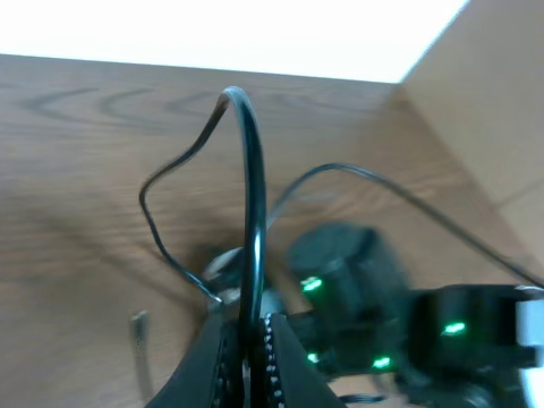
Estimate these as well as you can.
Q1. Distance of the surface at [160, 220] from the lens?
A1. roughly 457 mm

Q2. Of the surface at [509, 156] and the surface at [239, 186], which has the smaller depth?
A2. the surface at [239, 186]

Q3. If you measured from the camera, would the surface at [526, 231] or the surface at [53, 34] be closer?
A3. the surface at [53, 34]

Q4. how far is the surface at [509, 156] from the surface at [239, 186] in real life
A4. roughly 648 mm

